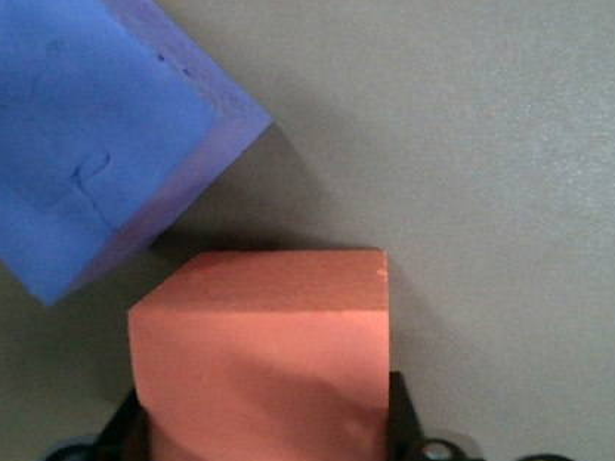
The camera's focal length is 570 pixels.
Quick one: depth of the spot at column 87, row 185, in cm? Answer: approx. 12.5 centimeters
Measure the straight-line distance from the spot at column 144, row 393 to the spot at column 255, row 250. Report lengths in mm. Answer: approx. 64 millimeters
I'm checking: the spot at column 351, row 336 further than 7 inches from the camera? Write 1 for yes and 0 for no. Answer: 0
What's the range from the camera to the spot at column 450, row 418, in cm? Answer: approx. 18.8 centimeters
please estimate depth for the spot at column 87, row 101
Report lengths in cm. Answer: approx. 12.1 centimeters
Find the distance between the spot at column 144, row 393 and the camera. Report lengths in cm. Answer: approx. 13.2 centimeters
